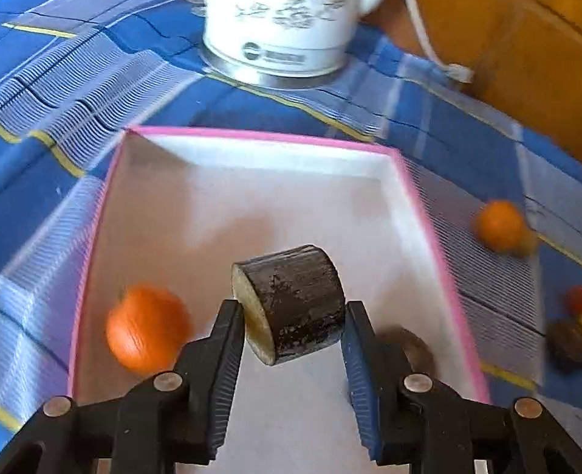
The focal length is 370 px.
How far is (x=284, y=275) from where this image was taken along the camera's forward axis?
0.12 metres

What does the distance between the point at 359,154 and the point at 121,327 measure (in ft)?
0.62

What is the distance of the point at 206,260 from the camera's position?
0.675ft

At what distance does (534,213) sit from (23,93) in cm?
49.0

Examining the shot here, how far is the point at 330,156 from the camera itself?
0.833 feet

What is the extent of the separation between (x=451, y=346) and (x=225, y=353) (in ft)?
0.47

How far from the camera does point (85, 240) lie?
0.18 meters

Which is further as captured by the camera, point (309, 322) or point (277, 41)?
point (277, 41)

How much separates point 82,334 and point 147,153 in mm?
130

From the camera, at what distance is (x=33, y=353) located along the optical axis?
13.8 cm

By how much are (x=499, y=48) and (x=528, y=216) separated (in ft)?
0.82

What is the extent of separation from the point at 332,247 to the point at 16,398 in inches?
7.86

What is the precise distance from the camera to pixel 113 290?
17.9 cm

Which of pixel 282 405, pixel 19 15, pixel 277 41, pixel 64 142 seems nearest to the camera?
pixel 282 405

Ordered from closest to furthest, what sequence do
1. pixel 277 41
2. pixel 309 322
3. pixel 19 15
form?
pixel 309 322
pixel 277 41
pixel 19 15

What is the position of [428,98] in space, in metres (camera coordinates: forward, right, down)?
(0.384, 0.157, -0.155)

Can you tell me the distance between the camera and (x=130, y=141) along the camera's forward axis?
0.710 ft

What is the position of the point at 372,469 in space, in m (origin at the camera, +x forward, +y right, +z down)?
(0.155, 0.039, 0.115)

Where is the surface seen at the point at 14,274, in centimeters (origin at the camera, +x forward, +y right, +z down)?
(17.0, -15.7, 2.4)

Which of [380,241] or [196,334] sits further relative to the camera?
[380,241]

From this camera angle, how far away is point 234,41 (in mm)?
300

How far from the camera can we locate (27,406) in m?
0.12

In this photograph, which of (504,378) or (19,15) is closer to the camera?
(504,378)
